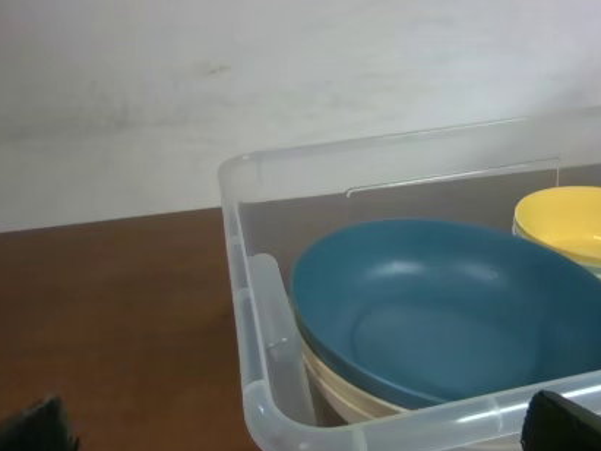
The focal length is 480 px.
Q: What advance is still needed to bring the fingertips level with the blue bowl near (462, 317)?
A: 216 mm
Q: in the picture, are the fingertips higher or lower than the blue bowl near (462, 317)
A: lower
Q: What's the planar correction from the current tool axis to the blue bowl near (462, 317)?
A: right: 115 mm; down: 121 mm
